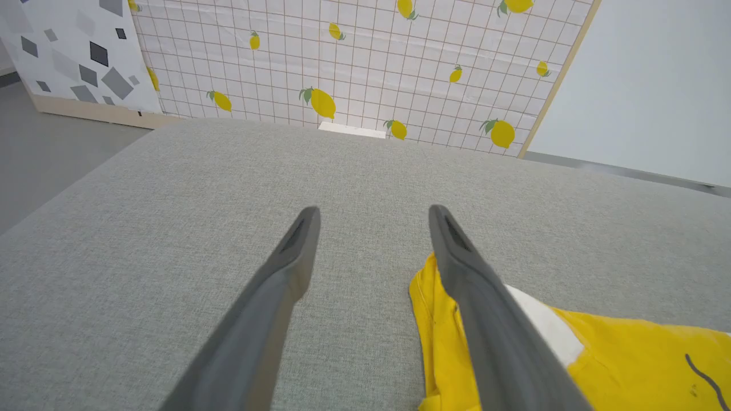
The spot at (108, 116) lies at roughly 96.2 cm from the camera.
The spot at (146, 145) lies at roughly 34.5 cm from the camera.
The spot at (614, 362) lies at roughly 17.3 cm from the camera.
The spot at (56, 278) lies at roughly 18.9 cm from the camera.
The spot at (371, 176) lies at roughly 32.0 cm from the camera.
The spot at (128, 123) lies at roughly 97.1 cm from the camera.
